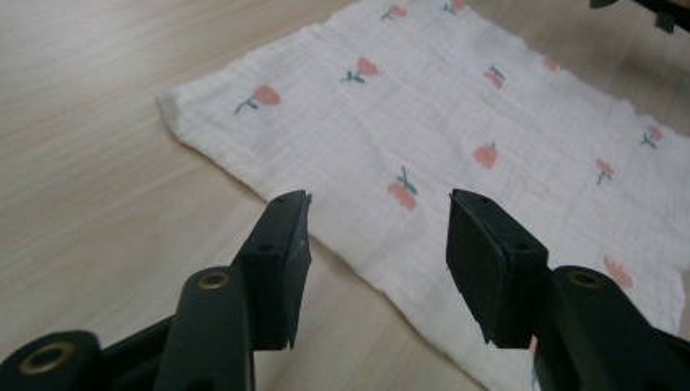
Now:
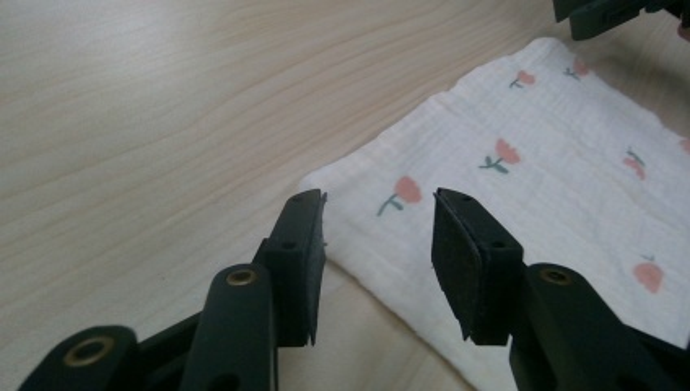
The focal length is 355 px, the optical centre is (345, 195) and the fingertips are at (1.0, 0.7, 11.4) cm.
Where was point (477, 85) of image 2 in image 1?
[349, 18]
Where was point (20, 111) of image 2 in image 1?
out of view
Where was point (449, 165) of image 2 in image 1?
[312, 79]
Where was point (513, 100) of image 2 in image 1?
[383, 29]
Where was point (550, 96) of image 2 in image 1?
[421, 26]
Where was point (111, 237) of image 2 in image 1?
out of view
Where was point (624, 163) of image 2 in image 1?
[483, 76]
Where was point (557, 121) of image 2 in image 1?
[423, 44]
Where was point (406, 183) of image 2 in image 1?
[264, 90]
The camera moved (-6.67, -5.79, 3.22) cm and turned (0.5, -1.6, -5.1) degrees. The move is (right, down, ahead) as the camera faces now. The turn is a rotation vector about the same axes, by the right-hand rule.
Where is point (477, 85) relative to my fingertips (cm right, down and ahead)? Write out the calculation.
Same point in image 1: (349, 18)
Lens distortion: small
With the camera's turn undone = (349, 18) rotated by (-0.5, 1.6, 5.1) degrees = (374, 23)
Disparity in x = 374 - 477 = -103 px
Pixels from centre = 374 - 345 = 29 px
Depth = (focal length × move right - pixels from centre × move ahead) / disparity = (355 × (-6.67) - 29 × 3.22) / (-103) = (-2367.85 - 93.38) / (-103) = -2461.23 / (-103) = 23.9 cm
Right of the camera = (x - centre x) × depth / focal length = (477 - 345) × 23.9 / 355 = 8.9 cm
Down from the camera = (y - centre y) × depth / focal length = (85 - 195) × 23.9 / 355 = -7.4 cm
From the fingertips = (right, down, depth) - fingertips = (8.9, -7.4, 23.9) - (1.0, 0.7, 11.4) = (7.9, -8.1, 12.5) cm
Between the fingers? no
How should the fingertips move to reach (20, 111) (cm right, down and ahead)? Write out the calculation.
Same point in image 1: out of view, so can't triangulate
Depth by eye ≈ 14.8 cm
Right of the camera ≈ -13.7 cm
Down from the camera ≈ -3.6 cm
From the fingertips = (right, down, depth) - fingertips = (-13.7, -3.6, 14.8) - (1.0, 0.7, 11.4) = (-14.7, -4.3, 3.4) cm
Between the fingers? no
